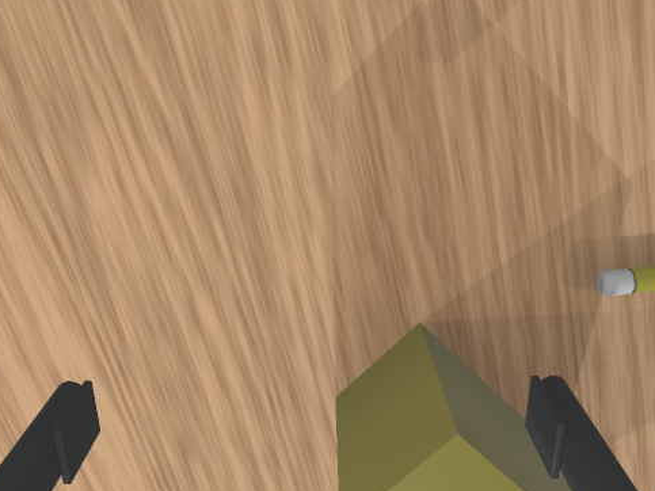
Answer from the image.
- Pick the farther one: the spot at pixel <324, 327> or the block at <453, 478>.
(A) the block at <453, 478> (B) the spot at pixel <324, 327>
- (B)
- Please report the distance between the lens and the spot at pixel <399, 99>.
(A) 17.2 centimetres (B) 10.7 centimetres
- (A)
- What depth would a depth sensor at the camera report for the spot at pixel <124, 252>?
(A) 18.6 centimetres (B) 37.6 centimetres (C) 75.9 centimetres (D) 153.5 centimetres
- (A)
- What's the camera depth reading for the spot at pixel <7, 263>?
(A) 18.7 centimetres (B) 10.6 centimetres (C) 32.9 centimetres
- (A)
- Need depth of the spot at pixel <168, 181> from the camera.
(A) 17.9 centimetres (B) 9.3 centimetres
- (A)
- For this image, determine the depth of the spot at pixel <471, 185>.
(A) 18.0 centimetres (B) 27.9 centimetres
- (A)
